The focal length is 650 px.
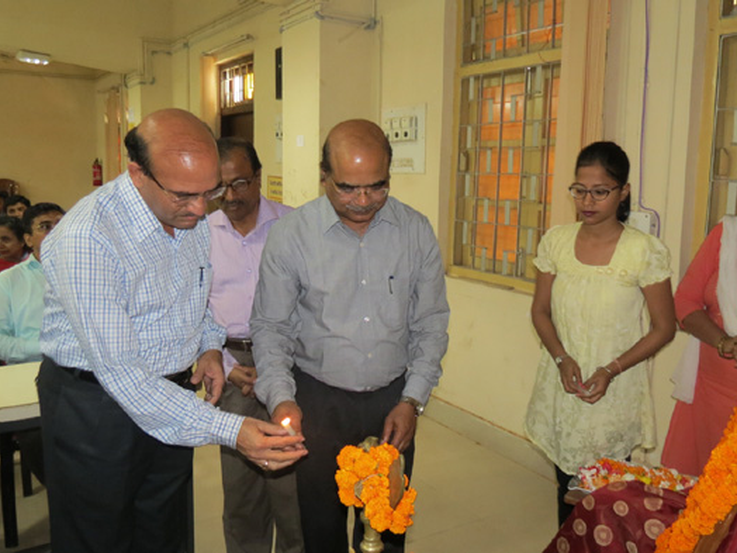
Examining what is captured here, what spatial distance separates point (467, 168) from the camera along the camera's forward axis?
457 centimetres

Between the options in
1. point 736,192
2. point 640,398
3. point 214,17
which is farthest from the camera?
point 214,17

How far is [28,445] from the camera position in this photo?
3.19m

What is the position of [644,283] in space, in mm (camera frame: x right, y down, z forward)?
(1014, 26, 2335)

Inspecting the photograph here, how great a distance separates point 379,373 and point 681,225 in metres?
1.89

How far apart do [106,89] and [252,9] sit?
7.41m

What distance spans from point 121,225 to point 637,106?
8.51 ft

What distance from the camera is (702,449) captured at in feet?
8.18

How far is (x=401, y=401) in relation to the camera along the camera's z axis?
201cm

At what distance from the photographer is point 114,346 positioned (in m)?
1.69

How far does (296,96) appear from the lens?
5563mm

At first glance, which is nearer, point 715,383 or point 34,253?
point 715,383

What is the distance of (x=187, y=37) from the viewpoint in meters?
8.40

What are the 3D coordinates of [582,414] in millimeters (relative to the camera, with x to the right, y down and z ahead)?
(813, 522, 2423)

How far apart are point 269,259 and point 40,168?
43.6 ft

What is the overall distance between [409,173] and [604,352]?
2.75 metres

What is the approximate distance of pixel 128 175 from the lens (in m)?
1.81

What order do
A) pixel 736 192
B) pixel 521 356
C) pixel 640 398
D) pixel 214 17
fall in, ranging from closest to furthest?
pixel 640 398, pixel 736 192, pixel 521 356, pixel 214 17

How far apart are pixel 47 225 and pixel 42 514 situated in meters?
1.50

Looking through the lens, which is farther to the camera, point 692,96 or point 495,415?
point 495,415

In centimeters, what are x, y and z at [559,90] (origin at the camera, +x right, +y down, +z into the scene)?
(110, -107, 368)

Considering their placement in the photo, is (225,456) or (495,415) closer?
(225,456)

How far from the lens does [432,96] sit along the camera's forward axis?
461 centimetres
